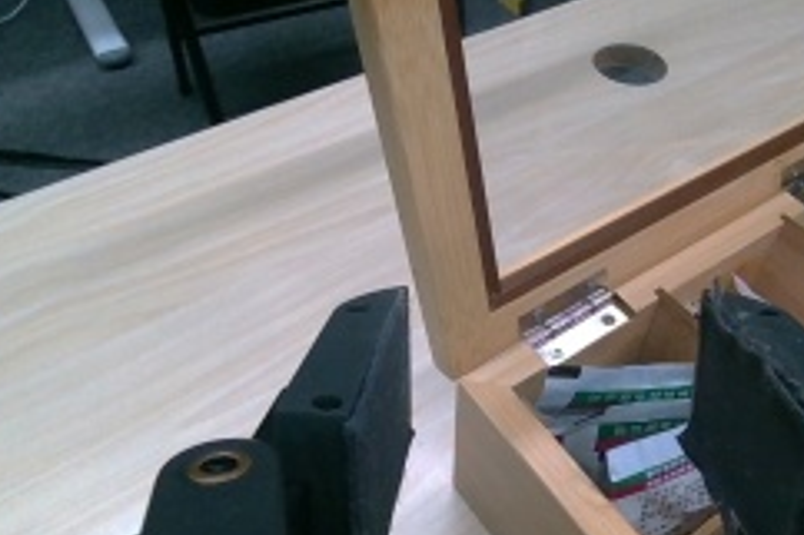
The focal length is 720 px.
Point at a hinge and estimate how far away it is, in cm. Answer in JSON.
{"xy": [566, 323], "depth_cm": 24.2}
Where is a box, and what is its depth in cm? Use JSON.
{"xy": [549, 284], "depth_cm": 23.6}
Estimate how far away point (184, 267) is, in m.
0.346
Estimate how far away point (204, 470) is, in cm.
6.8
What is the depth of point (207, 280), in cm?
34.2
